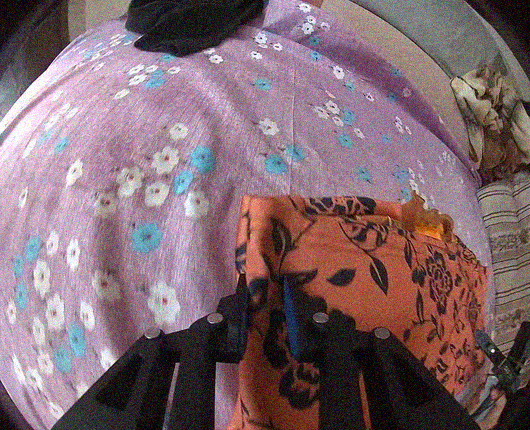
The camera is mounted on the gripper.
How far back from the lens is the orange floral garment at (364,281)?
5.2 inches
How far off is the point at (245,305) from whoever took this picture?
3.5 inches
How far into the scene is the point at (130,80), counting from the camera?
6.5 inches
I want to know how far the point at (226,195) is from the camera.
5.8 inches
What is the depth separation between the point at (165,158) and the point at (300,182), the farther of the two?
1.3 inches
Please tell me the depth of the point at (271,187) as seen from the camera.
6.4 inches
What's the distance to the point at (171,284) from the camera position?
4.4 inches
